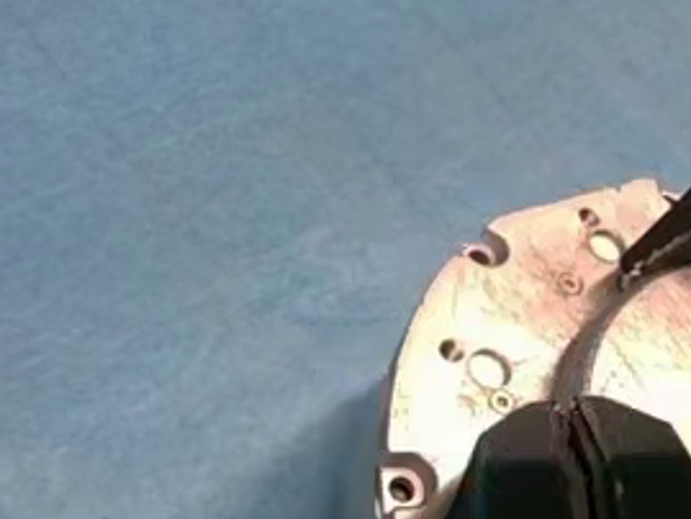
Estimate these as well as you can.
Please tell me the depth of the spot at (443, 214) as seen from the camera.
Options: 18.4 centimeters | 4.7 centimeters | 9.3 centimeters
18.4 centimeters
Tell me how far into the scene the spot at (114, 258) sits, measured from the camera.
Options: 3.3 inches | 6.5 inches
6.5 inches
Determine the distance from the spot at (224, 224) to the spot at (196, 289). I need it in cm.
1.4 centimeters.
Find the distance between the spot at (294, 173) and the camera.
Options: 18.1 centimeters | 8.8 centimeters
18.1 centimeters
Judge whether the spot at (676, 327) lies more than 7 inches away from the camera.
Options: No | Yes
No
